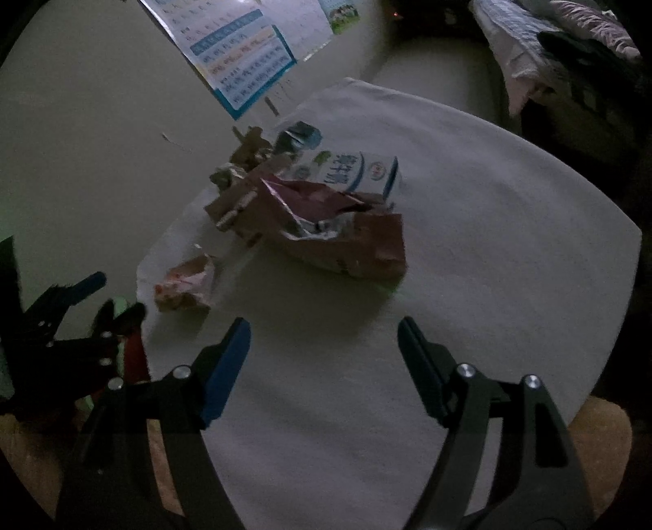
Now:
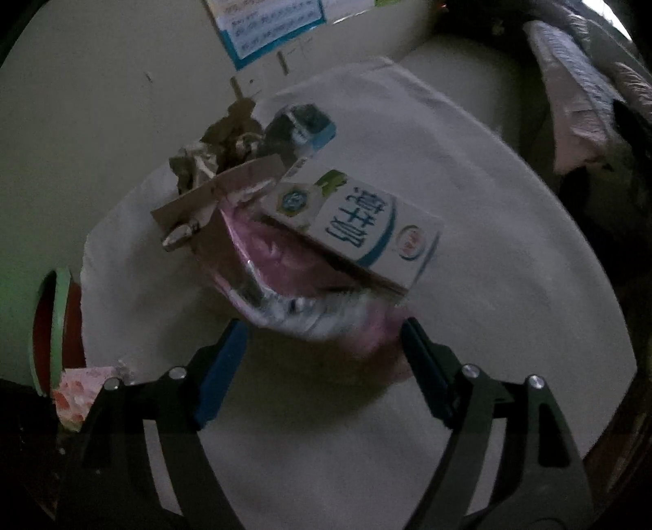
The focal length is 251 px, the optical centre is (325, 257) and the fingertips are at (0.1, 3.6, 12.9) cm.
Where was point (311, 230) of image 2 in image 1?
[316, 182]
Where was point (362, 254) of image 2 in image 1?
[348, 186]
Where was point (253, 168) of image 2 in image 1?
[271, 164]
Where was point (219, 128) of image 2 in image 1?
[240, 152]
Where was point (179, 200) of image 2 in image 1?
[225, 194]
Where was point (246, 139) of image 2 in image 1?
[262, 152]
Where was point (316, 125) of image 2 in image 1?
[306, 134]
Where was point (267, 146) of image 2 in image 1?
[276, 153]
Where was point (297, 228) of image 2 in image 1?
[309, 181]
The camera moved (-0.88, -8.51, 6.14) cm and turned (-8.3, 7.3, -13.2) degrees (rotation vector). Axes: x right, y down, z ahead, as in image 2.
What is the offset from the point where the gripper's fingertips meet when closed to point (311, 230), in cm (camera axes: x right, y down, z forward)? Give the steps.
Same point in image 1: (316, 182)
Lens distortion: small
With the camera's turn undone = (316, 182) rotated by (8.3, -7.3, 13.2) degrees = (305, 136)
Parallax in y = 136 - 230 = -94 px
Pixels from centre = 136 - 257 = -121 px
Depth = (focal length · move down - pixels from centre · move ahead) / parallax = (251 · (-8.51) - (-121) · 6.14) / (-94) = (-2136.01 - (-742.94)) / (-94) = -1393.07 / (-94) = 14.8 cm
Right of the camera = (x - centre x) · depth / focal length = (311 - 325) · 14.8 / 251 = -0.8 cm
Down from the camera = (y - centre y) · depth / focal length = (230 - 257) · 14.8 / 251 = -1.6 cm
From the fingertips = (right, down, depth) - fingertips = (-0.8, -1.6, 14.8) - (0.1, 3.6, 12.9) = (-0.9, -5.2, 1.9) cm
Is that point where the fingertips would close? no
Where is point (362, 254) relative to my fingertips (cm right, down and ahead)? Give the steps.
Same point in image 1: (348, 186)
Lens distortion: small
With the camera's turn undone = (348, 186) rotated by (8.3, -7.3, 13.2) degrees = (337, 150)
Parallax in y = 150 - 254 = -104 px
Pixels from centre = 150 - 257 = -107 px
Depth = (focal length · move down - pixels from centre · move ahead) / parallax = (251 · (-8.51) - (-107) · 6.14) / (-104) = (-2136.01 - (-656.98)) / (-104) = -1479.03 / (-104) = 14.2 cm
Right of the camera = (x - centre x) · depth / focal length = (362 - 325) · 14.2 / 251 = 2.1 cm
Down from the camera = (y - centre y) · depth / focal length = (254 - 257) · 14.2 / 251 = -0.2 cm
From the fingertips = (right, down, depth) - fingertips = (2.1, -0.2, 14.2) - (0.1, 3.6, 12.9) = (2.0, -3.8, 1.3) cm
Is that point where the fingertips would close? no
